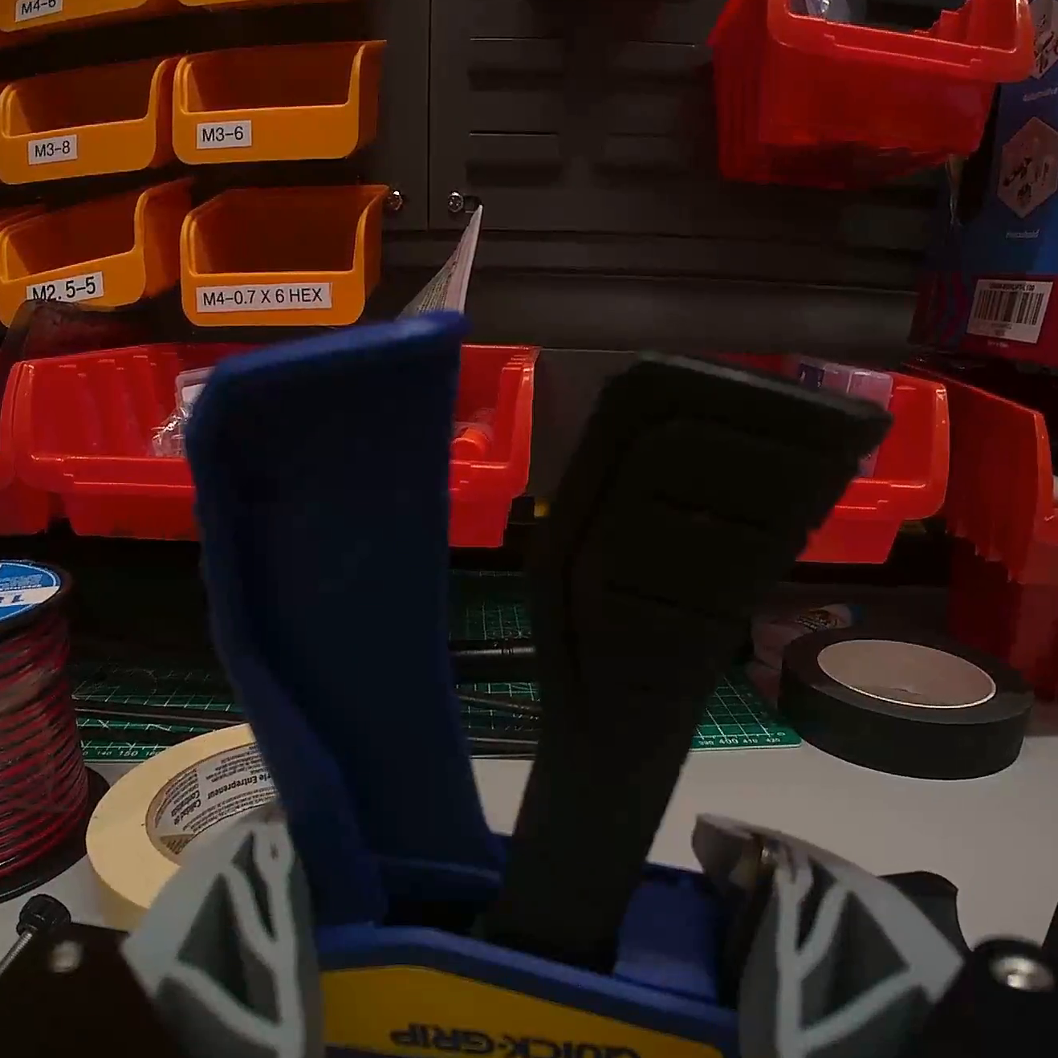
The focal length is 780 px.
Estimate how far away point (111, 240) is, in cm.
38.7
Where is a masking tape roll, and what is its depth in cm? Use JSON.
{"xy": [176, 795], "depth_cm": 24.6}
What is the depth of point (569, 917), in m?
0.104
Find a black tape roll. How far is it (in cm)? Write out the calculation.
Position in the image: (904, 701)
Edge pixels: (780, 686), (1029, 717)
Apparent size = sqrt((1029 - 780)^2 + (717 - 686)^2) = 251 px
Real size: about 10.3 cm
Distance = focal length * real size / apparent size = 780 * 10.3 / 251 = 32.0 cm
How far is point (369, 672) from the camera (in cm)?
9.1
